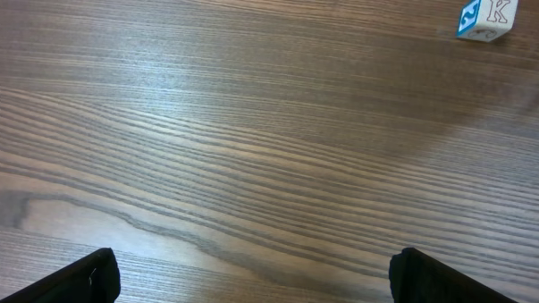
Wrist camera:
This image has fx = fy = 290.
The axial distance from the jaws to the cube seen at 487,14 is 21 centimetres.
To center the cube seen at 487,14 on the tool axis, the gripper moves 20 centimetres right and 8 centimetres up.
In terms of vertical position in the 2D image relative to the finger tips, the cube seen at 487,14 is further up.
